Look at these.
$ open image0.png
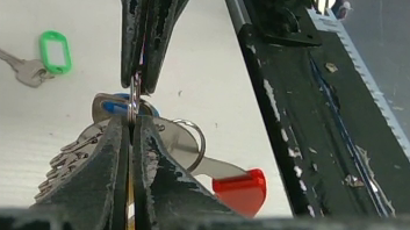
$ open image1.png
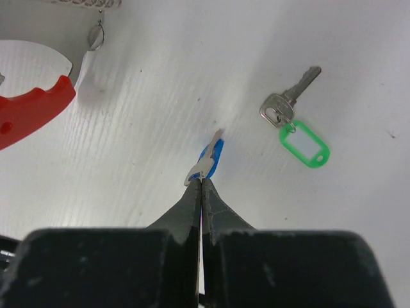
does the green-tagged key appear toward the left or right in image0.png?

left

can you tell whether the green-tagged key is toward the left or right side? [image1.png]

right

